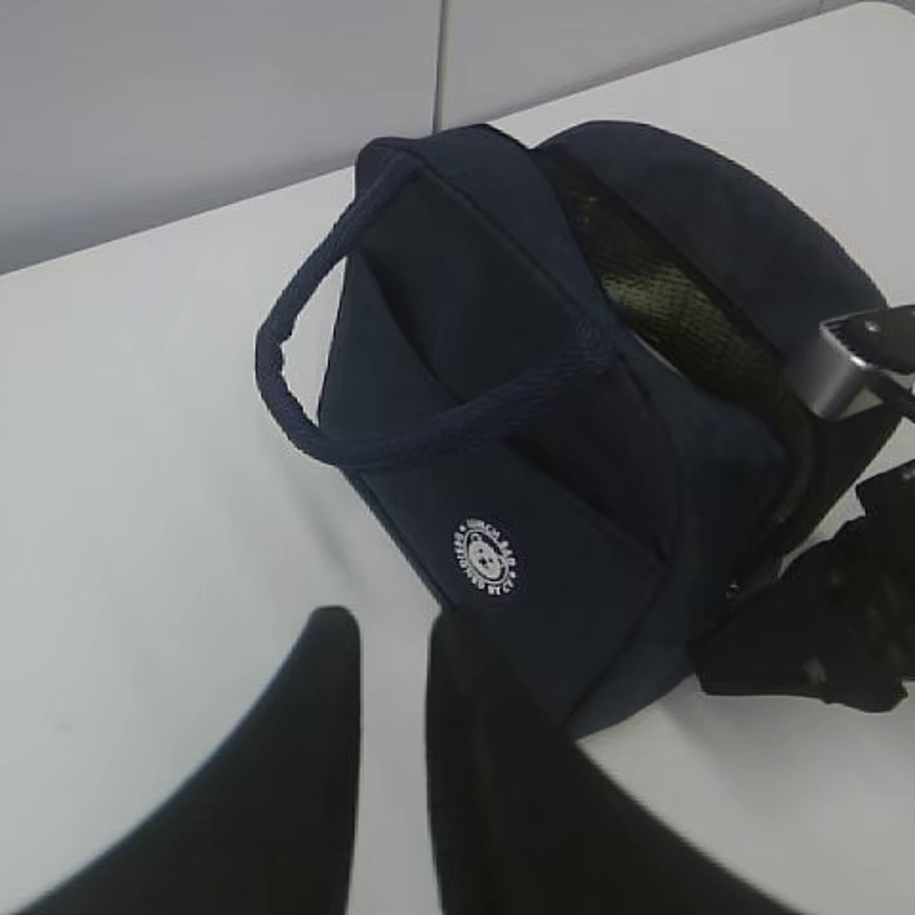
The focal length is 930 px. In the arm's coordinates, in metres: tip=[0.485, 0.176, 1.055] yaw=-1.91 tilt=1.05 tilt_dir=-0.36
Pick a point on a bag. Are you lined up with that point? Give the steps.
Bag: pixel (563, 414)
Where the gripper would land if lowered vertically: below the picture
Offset right in the picture ≈ 0.060 m
Offset up in the picture ≈ 0.141 m
Picture right, in the arm's axes = (cos(yaw), sin(yaw)) = (cos(-1.91), sin(-1.91)) = (-0.333, -0.943)
Picture up, in the arm's axes = (-sin(yaw), cos(yaw)) = (0.943, -0.333)
Move = offset right × picture right + offset up × picture up = 0.060 × (-0.333, -0.943) + 0.141 × (0.943, -0.333) = (0.113, -0.104) m
New position = tip + move = (0.485, 0.176) + (0.113, -0.104) = (0.598, 0.072) m
Length of the move = √(0.113² + (-0.104)²) = 0.154 m
Lined up (within 0.02 m)? 0.154 ≥ 0.02, so no
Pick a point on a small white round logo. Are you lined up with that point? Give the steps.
Small white round logo: pixel (483, 553)
Where the gripper would land if lowered vertically: below the picture
Offset right in the picture ≈ 0.045 m
Offset up in the picture ≈ 0.140 m
Picture right, in the arm's axes = (cos(yaw), sin(yaw)) = (cos(-1.91), sin(-1.91)) = (-0.333, -0.943)
Picture up, in the arm's axes = (-sin(yaw), cos(yaw)) = (0.943, -0.333)
Move = offset right × picture right + offset up × picture up = 0.045 × (-0.333, -0.943) + 0.140 × (0.943, -0.333) = (0.117, -0.089) m
New position = tip + move = (0.485, 0.176) + (0.117, -0.089) = (0.602, 0.087) m
Length of the move = √(0.117² + (-0.089)²) = 0.147 m
Lined up (within 0.02 m)? 0.147 ≥ 0.02, so no
